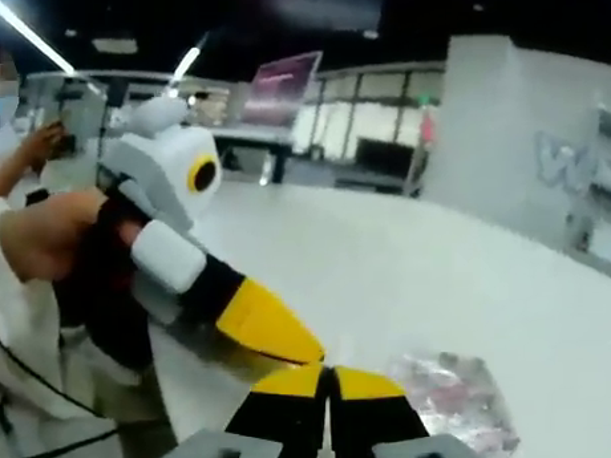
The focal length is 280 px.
deeper of the spot at 148,157 and the spot at 315,173: spot at 315,173
farther object (the spot at 482,67 | the spot at 270,344): spot at 482,67
measured depth of the spot at 302,205 (inches): 22.6
the spot at 275,368 camera depth (inches): 5.5
the spot at 326,375 distance to camera (inches): 4.2
Euclidean the spot at 270,344–the spot at 275,368 (inches): 1.4
distance from the spot at 326,375 to the spot at 148,157 (inches): 5.6
